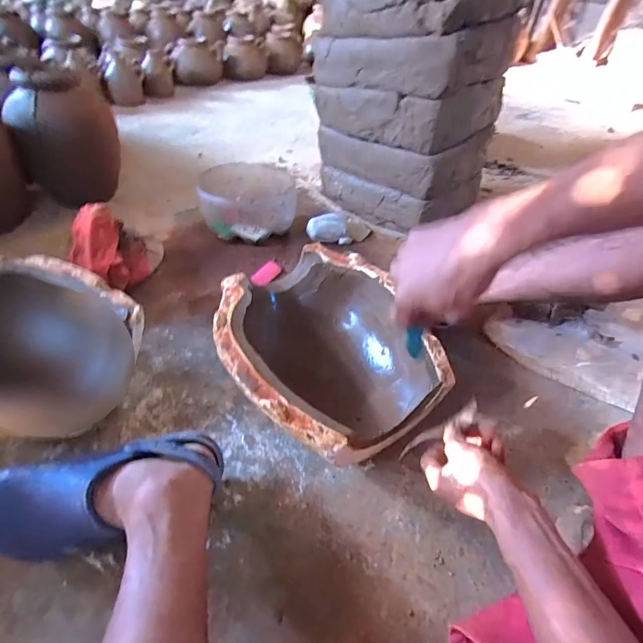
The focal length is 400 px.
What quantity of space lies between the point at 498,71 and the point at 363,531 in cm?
92.3

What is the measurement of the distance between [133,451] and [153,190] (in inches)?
36.55

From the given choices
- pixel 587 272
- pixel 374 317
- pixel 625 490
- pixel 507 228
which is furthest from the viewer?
pixel 374 317

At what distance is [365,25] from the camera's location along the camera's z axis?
0.814m

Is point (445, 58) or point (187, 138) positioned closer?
point (445, 58)

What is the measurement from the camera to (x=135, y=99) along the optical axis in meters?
1.822

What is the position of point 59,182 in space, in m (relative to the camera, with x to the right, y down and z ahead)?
(-0.700, -0.371, 1.068)

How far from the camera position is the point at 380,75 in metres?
0.853

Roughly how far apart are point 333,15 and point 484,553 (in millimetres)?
1029

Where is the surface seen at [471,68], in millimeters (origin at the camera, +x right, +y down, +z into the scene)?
(300, -505, 798)

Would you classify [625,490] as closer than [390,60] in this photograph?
Yes

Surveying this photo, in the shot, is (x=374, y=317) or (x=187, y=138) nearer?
(x=374, y=317)

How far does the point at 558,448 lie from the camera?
1.944 feet

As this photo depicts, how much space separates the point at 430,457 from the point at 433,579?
0.445ft

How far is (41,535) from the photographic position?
0.419m

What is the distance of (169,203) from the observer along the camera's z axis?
3.903 ft

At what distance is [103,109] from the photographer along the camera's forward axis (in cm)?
101.2

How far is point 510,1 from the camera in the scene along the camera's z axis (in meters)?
0.789

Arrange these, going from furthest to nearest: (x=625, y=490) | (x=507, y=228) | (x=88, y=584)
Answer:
(x=88, y=584) → (x=625, y=490) → (x=507, y=228)

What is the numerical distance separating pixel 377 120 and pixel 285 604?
0.903m

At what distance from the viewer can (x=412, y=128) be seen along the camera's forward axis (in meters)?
0.842

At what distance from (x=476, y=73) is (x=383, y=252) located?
0.409m

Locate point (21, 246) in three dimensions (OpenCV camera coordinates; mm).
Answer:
(-729, -182, 972)
